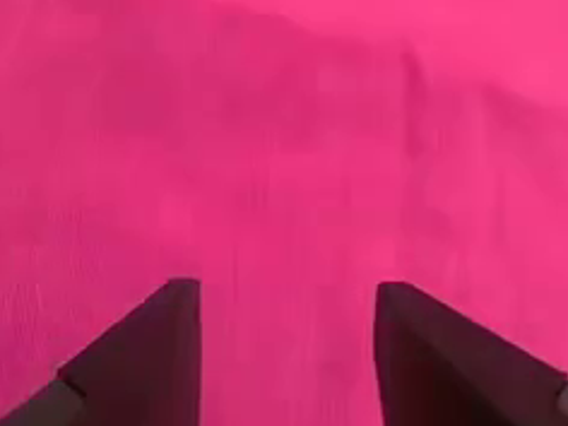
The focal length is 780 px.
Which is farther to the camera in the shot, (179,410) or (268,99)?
(268,99)

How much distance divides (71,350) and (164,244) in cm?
2.7

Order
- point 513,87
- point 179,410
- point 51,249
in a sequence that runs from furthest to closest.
point 513,87 → point 51,249 → point 179,410

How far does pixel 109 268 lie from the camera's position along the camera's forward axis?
144 mm

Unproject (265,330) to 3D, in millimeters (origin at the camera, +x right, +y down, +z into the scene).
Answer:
(-4, 23, 154)

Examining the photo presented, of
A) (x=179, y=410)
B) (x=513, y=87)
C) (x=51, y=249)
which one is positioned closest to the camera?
(x=179, y=410)

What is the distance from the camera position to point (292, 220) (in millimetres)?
163

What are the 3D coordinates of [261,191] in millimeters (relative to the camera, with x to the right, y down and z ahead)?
(-5, -5, 162)

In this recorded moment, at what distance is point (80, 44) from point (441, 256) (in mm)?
91

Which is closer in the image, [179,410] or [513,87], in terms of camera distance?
[179,410]

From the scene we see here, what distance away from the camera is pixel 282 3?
0.176 meters

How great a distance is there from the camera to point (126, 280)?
14.5 centimetres

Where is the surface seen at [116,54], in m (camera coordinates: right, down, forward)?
(-0.035, -0.033, 0.156)

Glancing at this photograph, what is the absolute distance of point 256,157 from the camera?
0.536ft

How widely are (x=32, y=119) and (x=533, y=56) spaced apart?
129 millimetres

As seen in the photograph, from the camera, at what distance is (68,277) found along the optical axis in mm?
140

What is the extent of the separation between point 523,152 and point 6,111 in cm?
12.2

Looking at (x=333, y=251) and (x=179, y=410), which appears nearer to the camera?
(x=179, y=410)

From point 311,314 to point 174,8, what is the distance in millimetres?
71

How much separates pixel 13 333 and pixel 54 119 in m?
0.042

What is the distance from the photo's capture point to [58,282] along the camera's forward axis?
5.49 inches

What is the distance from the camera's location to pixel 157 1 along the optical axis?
16.3cm

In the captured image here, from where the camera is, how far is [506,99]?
0.646 ft
